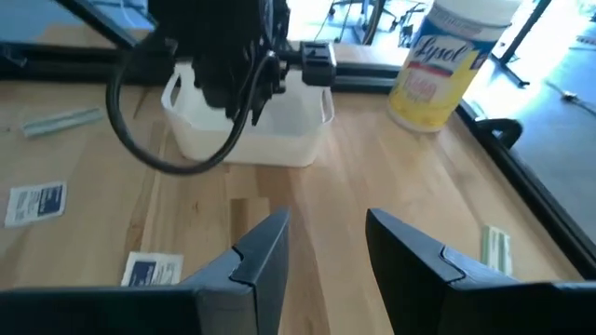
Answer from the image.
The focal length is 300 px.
How far away from the fingertips is the white bin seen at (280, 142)? Roughly is fine. Use a full sentence. Answer: Right now, the white bin is 27 cm from the gripper tips.
